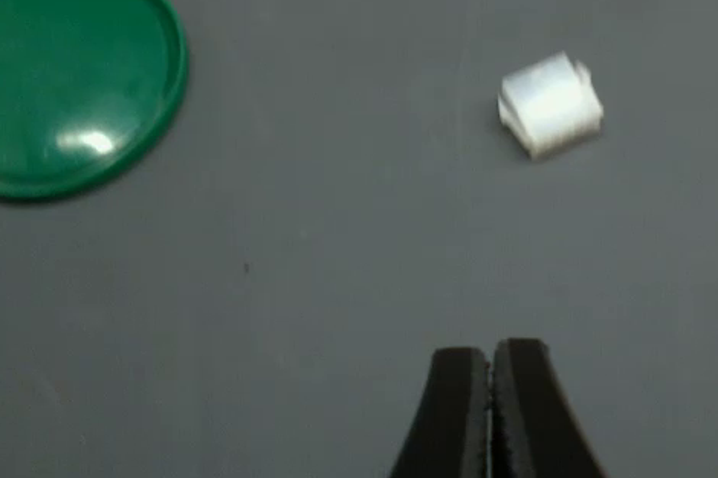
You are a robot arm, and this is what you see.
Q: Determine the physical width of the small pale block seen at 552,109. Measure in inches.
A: 1.2 in.
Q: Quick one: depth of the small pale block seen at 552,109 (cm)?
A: 29.0 cm.
